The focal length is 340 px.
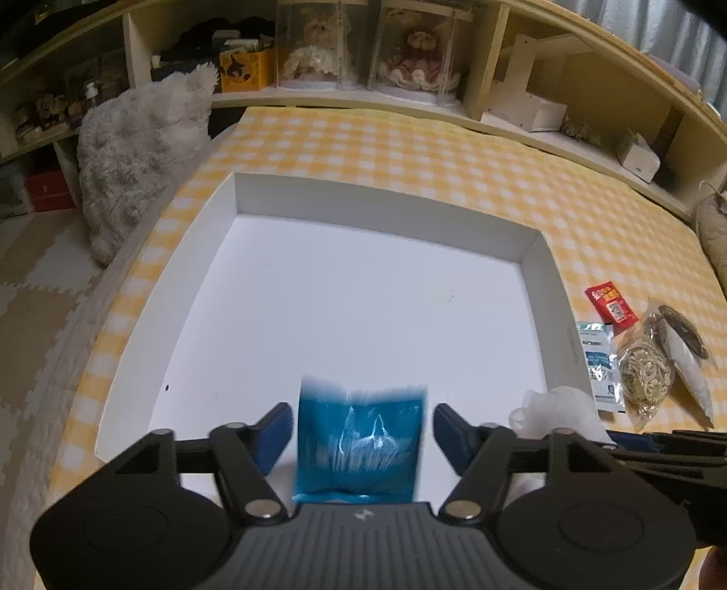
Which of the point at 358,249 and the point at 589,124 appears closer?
the point at 358,249

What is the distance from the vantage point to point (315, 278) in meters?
0.287

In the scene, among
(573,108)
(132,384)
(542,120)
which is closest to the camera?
(132,384)

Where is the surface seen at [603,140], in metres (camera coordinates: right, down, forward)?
(0.649, -0.517, 0.633)

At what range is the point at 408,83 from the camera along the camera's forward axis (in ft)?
1.697

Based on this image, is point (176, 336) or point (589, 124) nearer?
point (176, 336)

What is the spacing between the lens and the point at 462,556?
0.154 ft

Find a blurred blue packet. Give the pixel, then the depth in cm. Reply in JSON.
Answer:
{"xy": [359, 443], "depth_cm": 12.8}

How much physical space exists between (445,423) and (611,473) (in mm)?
68

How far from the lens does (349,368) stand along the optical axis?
0.246 m

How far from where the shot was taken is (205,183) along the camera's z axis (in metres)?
0.341

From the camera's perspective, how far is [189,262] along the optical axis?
23.8cm

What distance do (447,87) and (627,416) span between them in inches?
24.65

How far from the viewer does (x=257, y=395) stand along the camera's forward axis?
0.222 m

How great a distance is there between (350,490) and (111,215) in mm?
664

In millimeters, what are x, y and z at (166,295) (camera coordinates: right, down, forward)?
(-141, -26, 213)

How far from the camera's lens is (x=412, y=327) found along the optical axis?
0.273 m

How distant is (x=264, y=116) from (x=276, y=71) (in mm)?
196
